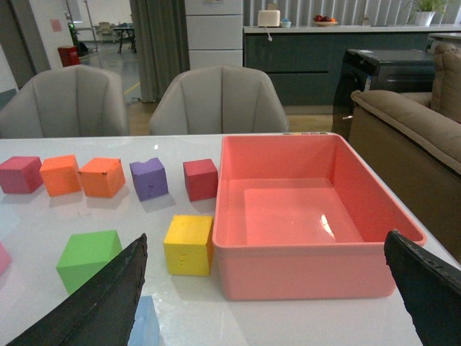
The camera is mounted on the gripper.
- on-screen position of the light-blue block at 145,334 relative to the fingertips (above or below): below
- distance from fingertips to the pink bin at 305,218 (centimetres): 44.4
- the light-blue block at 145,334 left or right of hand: left
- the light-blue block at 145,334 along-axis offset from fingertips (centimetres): 8.5
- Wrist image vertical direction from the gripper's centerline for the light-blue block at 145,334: down
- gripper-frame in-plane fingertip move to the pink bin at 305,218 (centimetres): right by 12.6 and down by 25.7
